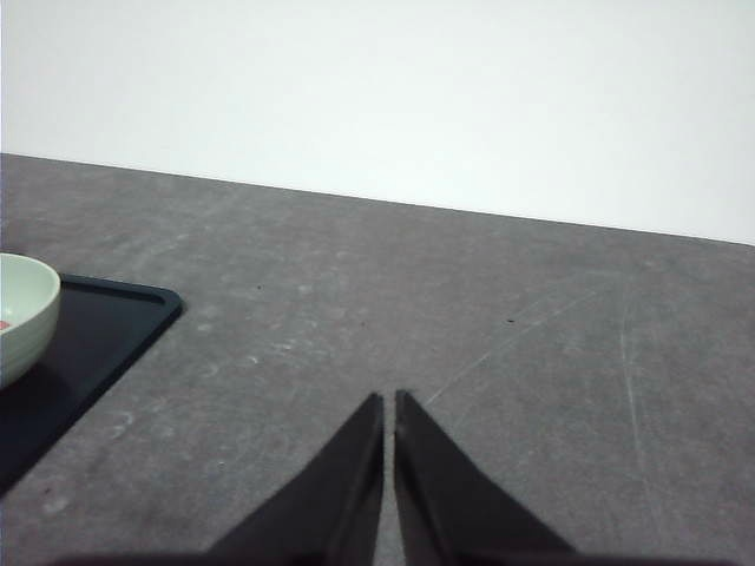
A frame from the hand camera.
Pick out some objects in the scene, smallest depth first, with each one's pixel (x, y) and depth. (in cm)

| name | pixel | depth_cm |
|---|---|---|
| light green bowl | [30, 289] | 34.7 |
| black tray | [104, 326] | 39.6 |

